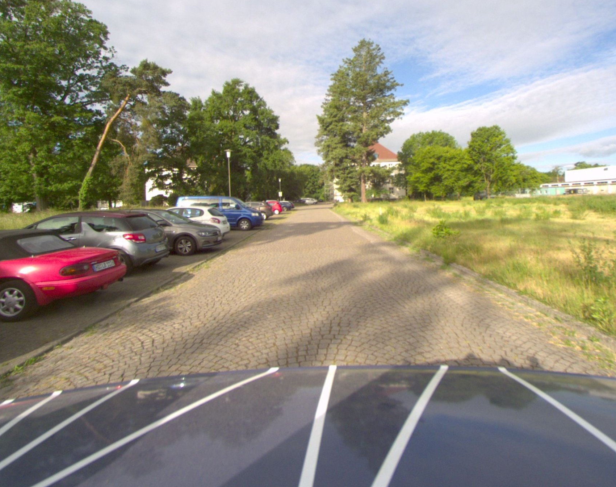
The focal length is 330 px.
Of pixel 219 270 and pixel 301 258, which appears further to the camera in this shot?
pixel 301 258

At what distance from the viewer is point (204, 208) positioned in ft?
46.2

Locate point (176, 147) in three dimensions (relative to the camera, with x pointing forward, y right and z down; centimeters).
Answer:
(6041, -2371, -1756)

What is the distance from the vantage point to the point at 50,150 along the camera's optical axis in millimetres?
40258

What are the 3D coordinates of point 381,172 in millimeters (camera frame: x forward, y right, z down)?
(54220, 12713, -12071)

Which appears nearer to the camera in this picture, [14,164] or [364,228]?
[364,228]

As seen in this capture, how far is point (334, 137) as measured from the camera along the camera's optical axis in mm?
57698

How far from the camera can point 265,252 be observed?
11017mm

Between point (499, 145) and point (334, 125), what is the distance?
26696mm

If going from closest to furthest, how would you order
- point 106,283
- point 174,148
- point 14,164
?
point 106,283, point 14,164, point 174,148

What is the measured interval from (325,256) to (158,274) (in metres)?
4.32

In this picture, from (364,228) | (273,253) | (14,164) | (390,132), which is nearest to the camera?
(273,253)

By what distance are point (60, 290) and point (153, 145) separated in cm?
4340

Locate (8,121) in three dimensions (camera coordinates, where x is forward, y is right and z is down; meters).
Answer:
(35.31, -30.71, -12.66)

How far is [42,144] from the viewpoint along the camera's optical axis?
37.2m

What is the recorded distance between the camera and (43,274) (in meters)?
5.06

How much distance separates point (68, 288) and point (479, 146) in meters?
49.8

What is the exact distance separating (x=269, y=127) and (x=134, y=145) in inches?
1342

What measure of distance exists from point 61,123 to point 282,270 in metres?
47.1

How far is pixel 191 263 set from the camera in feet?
32.4

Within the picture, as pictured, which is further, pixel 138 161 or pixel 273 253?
pixel 138 161

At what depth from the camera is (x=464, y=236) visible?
11341 millimetres

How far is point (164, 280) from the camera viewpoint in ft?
26.4
